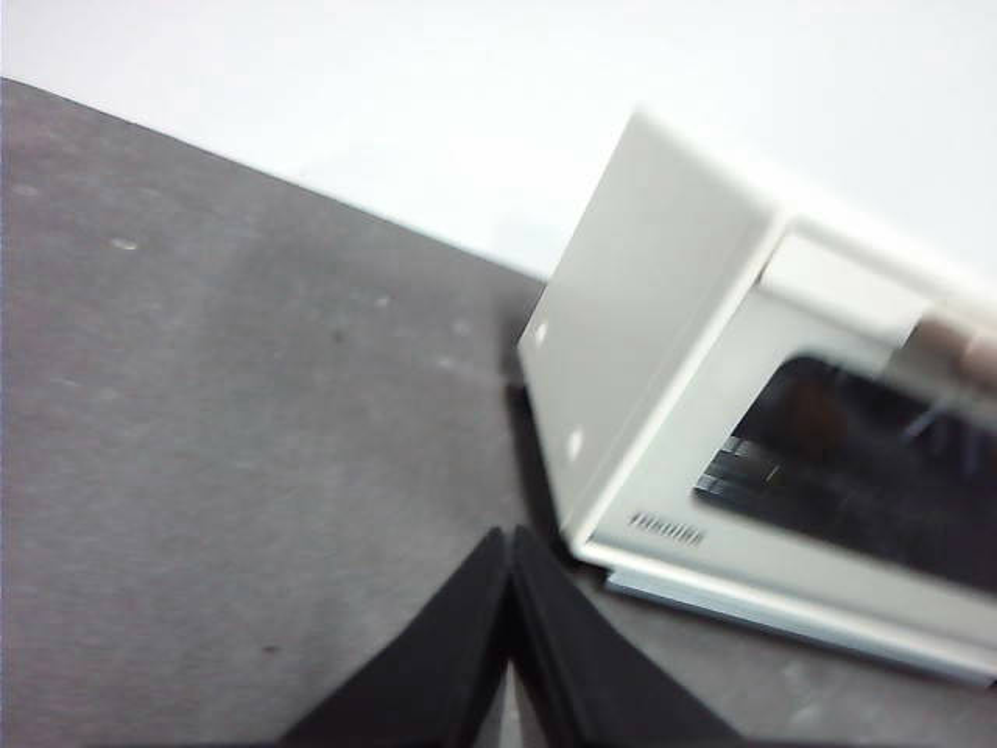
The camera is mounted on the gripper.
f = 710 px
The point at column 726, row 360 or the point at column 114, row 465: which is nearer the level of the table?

The point at column 114, row 465 is lower.

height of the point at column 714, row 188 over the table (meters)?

Its height is 0.197m.

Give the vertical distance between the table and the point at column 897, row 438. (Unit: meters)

It's 0.135m up.

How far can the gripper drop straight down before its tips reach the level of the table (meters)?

The tips are 0.149m up.

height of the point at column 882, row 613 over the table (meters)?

It's 0.036m up.

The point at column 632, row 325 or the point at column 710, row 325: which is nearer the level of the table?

The point at column 632, row 325 is lower.

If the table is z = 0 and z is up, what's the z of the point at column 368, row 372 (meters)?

Its height is 0.000m.

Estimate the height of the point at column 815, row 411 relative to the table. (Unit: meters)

It's 0.134m up.

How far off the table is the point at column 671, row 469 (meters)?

It's 0.084m up.

